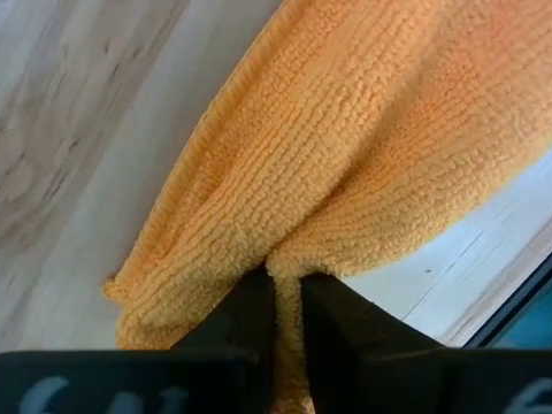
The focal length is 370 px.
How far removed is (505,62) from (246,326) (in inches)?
3.14

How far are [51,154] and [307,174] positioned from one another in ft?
0.189

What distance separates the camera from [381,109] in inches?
3.45

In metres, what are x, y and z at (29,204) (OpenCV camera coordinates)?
(-0.057, -0.001, 0.081)

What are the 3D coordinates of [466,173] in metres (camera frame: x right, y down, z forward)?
(0.044, -0.008, 0.090)

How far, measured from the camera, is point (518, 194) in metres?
0.146

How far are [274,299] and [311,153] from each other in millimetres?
34

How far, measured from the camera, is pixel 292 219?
0.092m

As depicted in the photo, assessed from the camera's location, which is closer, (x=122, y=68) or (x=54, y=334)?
(x=122, y=68)

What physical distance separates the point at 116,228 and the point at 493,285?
0.157 m

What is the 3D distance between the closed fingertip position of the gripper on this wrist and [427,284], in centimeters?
7.0

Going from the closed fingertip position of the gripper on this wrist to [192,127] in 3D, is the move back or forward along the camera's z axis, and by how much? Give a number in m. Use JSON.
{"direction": "back", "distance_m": 0.021}

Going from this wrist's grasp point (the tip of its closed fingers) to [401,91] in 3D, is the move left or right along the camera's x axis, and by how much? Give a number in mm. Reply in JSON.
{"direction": "right", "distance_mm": 28}

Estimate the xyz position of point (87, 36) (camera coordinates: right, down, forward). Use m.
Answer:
(-0.038, -0.034, 0.072)

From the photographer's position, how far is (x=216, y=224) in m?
0.090

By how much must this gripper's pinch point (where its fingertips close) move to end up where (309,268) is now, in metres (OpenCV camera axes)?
(0.007, -0.005, -0.017)

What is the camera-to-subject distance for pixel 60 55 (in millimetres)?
71

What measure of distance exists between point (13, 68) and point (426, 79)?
89 millimetres

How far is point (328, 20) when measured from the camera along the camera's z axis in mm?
86

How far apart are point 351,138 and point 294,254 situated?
0.030 meters

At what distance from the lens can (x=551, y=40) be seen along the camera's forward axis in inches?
3.31

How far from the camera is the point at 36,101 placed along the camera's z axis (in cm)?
7.3

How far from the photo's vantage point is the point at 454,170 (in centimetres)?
9.0
